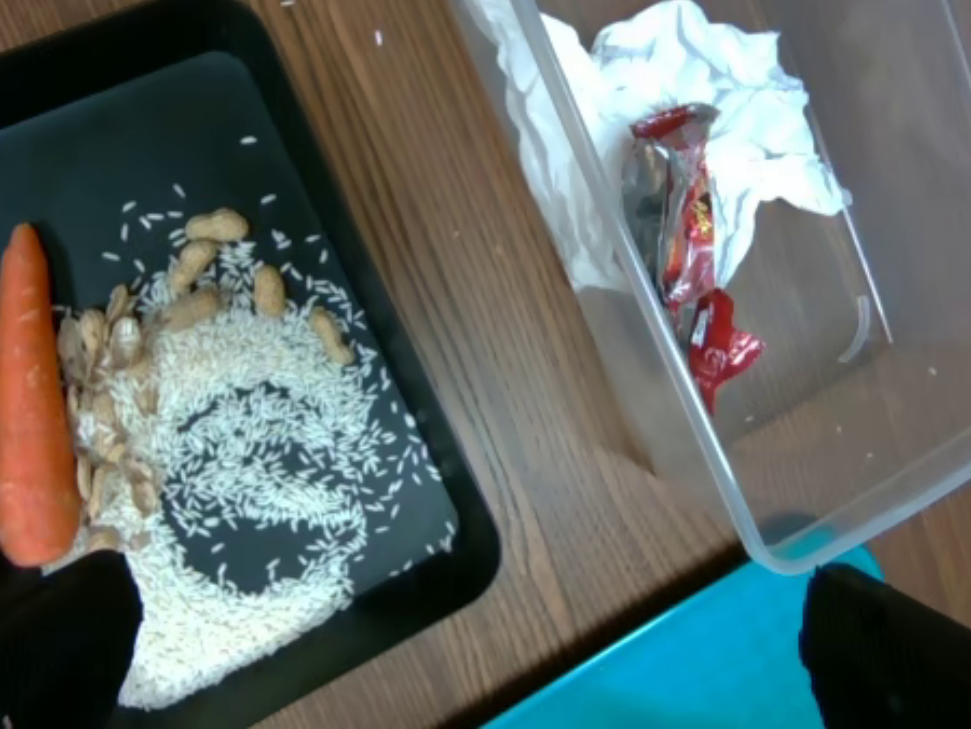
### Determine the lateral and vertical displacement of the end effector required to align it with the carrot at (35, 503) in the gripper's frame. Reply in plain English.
Shift 16.9 cm left and 10.2 cm down.

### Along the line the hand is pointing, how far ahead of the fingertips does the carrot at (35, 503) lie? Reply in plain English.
Close to 14.3 cm.

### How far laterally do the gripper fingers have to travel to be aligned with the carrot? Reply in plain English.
It's 16.9 cm left.

